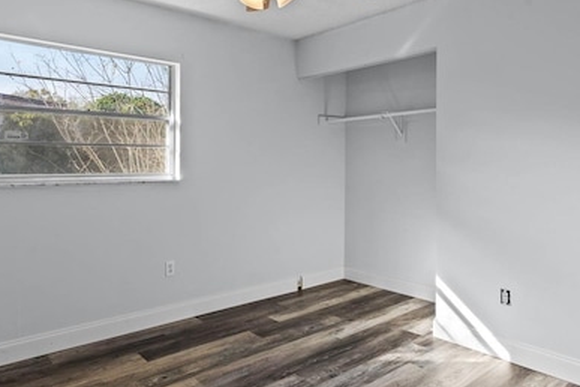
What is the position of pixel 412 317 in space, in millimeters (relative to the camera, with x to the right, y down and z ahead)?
(1016, 1020, 3925)

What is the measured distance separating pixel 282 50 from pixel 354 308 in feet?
8.25

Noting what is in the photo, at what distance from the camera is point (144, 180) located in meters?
3.56

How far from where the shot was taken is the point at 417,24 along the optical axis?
3.52 metres

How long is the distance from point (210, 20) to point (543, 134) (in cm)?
270

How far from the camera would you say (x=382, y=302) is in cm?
431

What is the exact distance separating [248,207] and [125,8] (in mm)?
1952

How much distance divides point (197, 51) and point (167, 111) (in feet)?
1.88

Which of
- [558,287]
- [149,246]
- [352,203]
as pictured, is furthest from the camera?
[352,203]

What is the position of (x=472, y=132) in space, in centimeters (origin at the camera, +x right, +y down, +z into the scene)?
(128, -43, 325)

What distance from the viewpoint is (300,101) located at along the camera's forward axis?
4.64 metres

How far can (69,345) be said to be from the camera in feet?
10.7

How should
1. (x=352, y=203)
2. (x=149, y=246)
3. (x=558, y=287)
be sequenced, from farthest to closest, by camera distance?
(x=352, y=203) → (x=149, y=246) → (x=558, y=287)

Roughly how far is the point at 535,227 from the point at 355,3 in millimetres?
2049

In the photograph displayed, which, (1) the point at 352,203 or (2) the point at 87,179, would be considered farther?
(1) the point at 352,203

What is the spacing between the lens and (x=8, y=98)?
297 cm

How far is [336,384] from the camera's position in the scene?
2781 mm

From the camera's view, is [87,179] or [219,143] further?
[219,143]

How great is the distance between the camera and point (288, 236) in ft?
15.1

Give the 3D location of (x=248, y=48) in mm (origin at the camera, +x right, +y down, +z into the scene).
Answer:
(-390, -1334, 4181)

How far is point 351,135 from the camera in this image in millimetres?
4981

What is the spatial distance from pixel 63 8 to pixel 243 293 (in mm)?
2708
